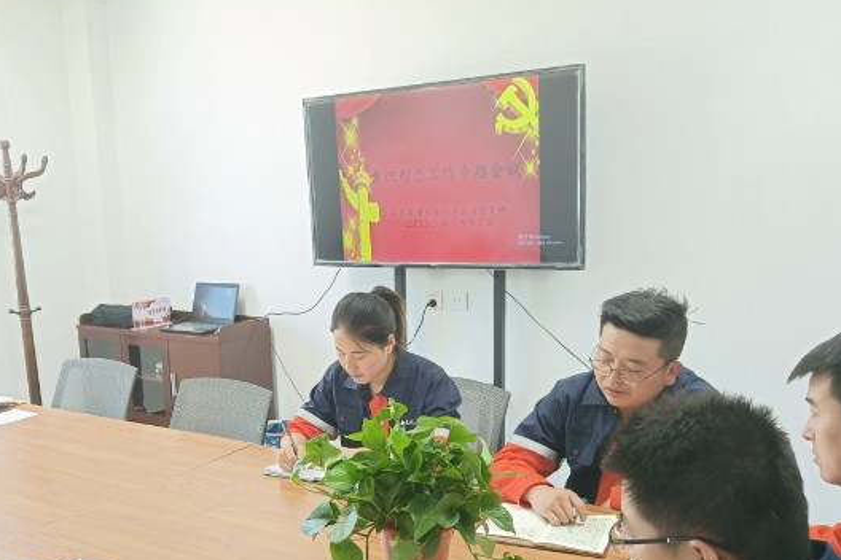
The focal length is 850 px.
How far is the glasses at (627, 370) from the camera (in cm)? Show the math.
Edges: (592, 359), (663, 368)
Real size ≈ 16.0 cm
Apparent size = √((663 - 592)² + (368 - 359)²) = 72 px
Distance = focal length × real size / apparent size = 850 × 16.0 / 72 = 188.9 cm
